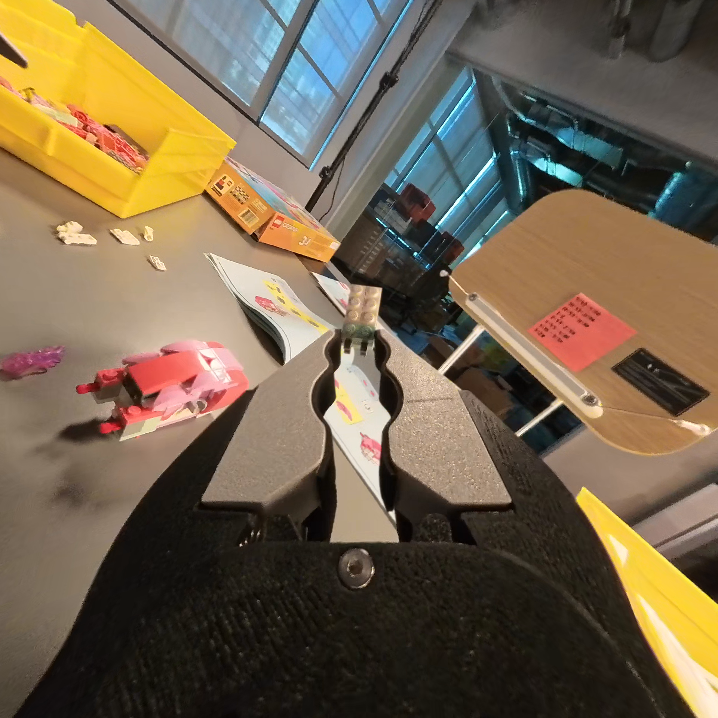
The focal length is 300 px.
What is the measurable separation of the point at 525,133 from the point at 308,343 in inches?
191.07

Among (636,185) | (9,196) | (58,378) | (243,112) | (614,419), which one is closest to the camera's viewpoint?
(58,378)

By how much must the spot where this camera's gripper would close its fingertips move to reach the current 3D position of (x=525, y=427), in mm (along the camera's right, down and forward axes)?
(227, 106, 256)

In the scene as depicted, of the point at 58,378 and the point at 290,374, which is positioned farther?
the point at 58,378

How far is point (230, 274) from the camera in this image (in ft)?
1.225

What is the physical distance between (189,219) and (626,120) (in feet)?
10.379

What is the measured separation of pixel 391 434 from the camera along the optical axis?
0.262ft

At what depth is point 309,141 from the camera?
10.492 feet

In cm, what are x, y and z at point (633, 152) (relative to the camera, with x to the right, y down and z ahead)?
(249.0, -187.3, 273.1)

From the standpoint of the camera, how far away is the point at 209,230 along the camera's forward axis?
431 millimetres

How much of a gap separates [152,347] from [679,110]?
131.40 inches

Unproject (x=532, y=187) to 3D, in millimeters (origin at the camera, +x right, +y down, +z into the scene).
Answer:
(2771, -2747, 4816)

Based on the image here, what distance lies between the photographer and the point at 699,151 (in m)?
1.950

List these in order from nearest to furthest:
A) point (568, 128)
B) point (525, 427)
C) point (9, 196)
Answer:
point (9, 196)
point (525, 427)
point (568, 128)

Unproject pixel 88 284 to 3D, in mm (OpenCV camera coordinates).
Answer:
(-195, -54, 217)

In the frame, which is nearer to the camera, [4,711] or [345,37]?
[4,711]

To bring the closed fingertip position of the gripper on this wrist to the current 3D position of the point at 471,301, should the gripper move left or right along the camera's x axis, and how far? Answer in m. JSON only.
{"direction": "right", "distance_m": 0.162}

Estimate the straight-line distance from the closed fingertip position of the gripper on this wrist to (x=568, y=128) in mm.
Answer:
4255

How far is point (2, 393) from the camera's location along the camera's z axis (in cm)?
13.8

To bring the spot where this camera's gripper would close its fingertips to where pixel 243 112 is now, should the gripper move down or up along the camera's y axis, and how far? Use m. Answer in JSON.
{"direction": "up", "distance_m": 2.143}

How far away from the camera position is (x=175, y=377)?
151 millimetres

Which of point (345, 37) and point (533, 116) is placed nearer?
point (345, 37)

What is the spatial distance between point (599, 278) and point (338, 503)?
0.413m

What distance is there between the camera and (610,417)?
32.4 centimetres

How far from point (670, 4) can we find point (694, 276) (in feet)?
9.462

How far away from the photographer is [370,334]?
145 mm

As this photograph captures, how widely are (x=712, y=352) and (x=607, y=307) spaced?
0.327ft
